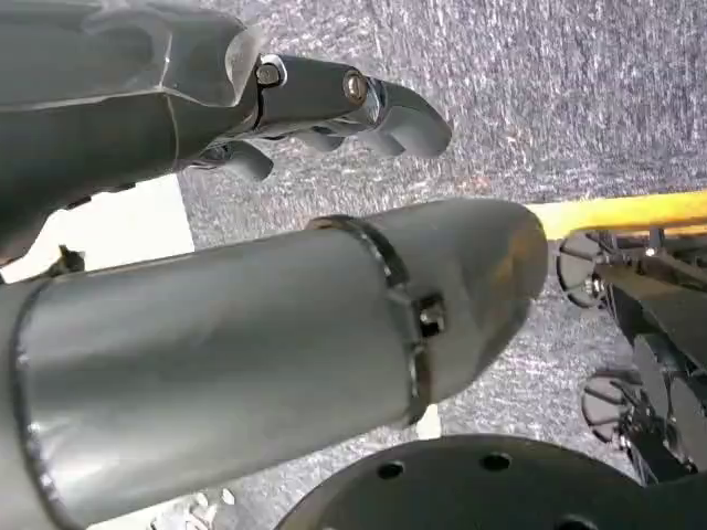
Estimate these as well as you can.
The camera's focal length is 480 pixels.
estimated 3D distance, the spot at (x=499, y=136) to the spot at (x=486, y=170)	3.8 cm
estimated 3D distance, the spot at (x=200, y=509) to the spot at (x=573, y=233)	97.6 cm
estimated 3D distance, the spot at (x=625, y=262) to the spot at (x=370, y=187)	30.1 cm
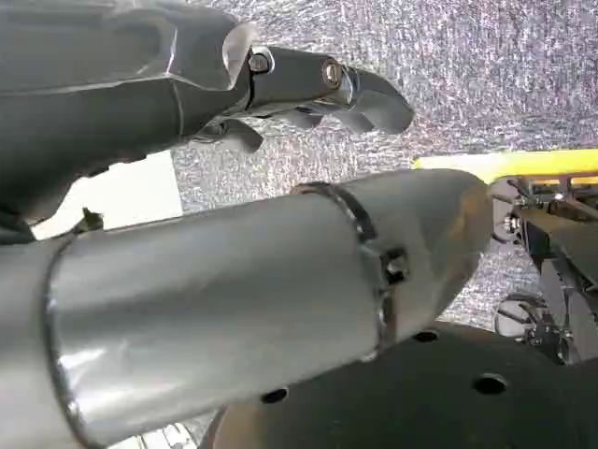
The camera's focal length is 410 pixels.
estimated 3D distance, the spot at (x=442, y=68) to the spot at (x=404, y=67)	5.1 cm
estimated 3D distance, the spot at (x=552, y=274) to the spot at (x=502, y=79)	26.9 cm
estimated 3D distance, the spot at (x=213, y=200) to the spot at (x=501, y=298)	55.4 cm
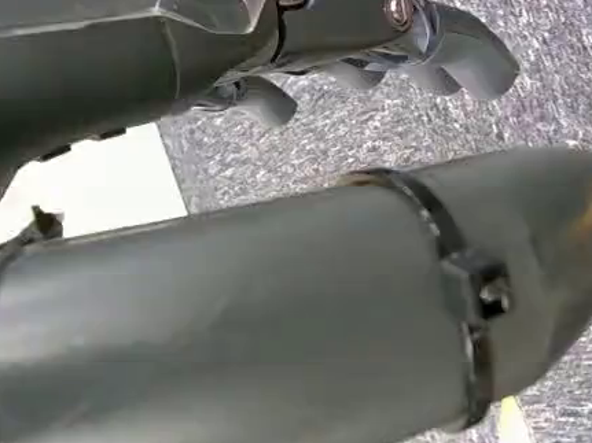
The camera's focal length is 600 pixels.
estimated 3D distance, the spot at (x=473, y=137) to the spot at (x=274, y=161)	29.8 cm
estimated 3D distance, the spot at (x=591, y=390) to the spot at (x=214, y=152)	58.9 cm
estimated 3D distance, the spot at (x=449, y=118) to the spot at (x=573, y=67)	13.1 cm
